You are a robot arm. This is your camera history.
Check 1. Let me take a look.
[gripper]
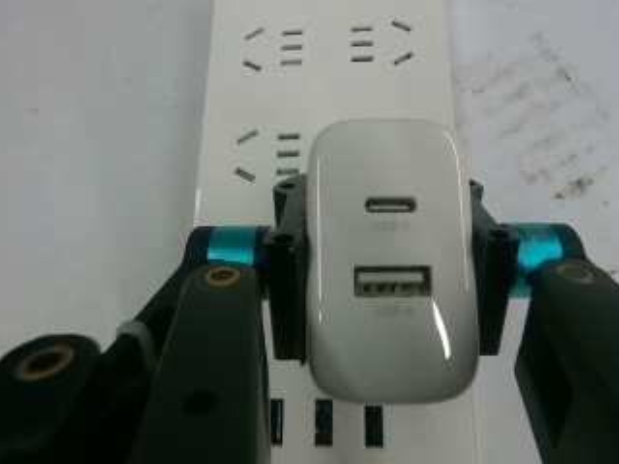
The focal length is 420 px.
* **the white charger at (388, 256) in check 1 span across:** 3.4 centimeters
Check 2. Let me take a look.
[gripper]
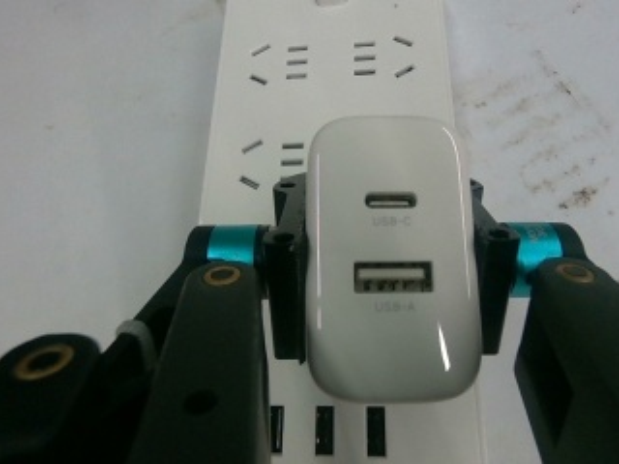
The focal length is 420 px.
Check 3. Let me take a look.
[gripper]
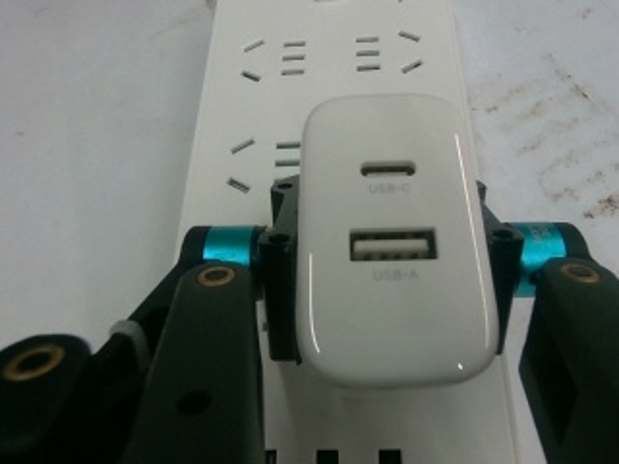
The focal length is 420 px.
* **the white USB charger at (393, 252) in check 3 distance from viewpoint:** 7.9 centimeters
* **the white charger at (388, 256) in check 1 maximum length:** 6.1 centimeters
